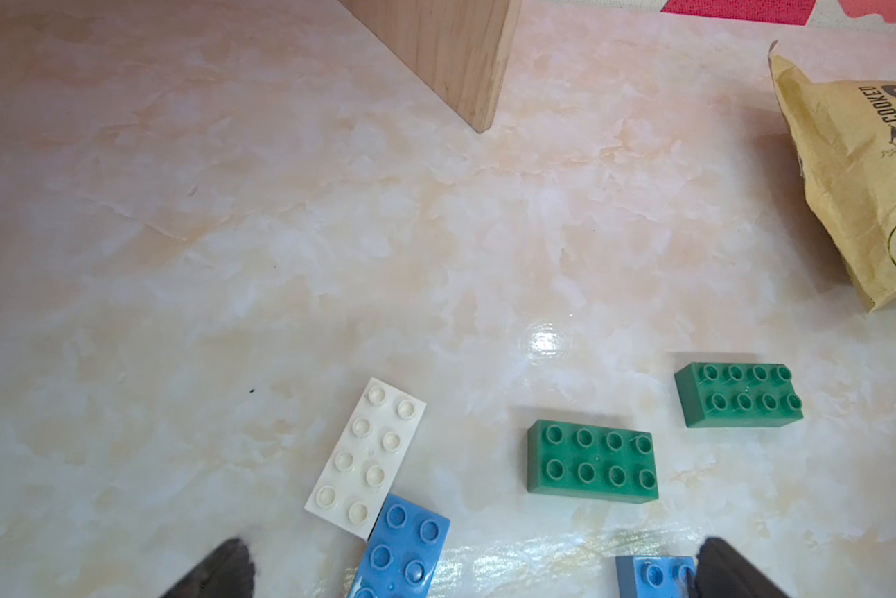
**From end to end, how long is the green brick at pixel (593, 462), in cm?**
6.6 cm

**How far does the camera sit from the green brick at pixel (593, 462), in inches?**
9.4 in

